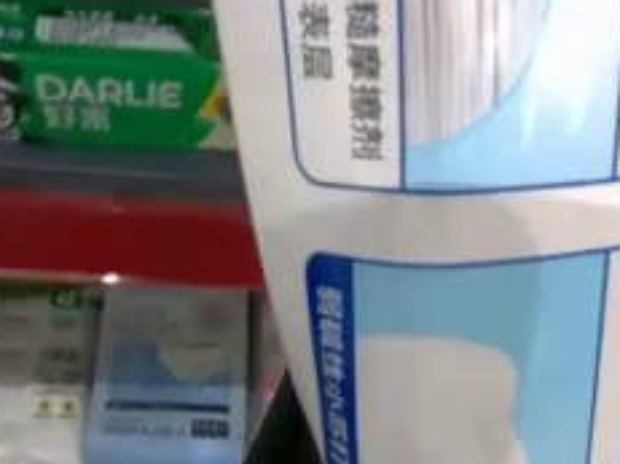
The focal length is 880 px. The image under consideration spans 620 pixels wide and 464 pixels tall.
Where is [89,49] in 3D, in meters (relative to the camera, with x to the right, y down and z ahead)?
(-0.081, -0.067, 0.350)

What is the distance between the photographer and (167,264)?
38.3cm

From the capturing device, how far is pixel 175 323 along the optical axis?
0.752m

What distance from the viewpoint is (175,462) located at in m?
0.699

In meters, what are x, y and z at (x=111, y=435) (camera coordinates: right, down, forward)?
(-0.156, 0.164, 0.701)

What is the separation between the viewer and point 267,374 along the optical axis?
0.732 m

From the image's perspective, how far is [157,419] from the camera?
0.706m

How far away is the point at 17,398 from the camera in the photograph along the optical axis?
0.729 metres

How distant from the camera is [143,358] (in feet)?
2.399

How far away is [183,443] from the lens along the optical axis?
700 millimetres

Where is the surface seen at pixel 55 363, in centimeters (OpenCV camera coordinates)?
(-21.0, 11.3, 74.7)

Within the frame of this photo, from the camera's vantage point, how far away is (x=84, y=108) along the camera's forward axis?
0.364 m
